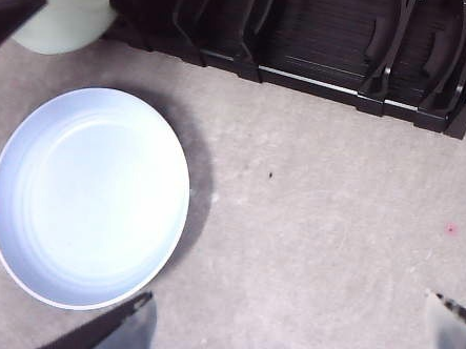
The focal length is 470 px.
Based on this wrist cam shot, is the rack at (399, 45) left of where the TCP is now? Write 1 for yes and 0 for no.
0
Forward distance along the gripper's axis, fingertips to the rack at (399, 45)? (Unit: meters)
0.270 meters
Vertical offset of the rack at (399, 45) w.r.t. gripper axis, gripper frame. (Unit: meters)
up by 0.060 meters
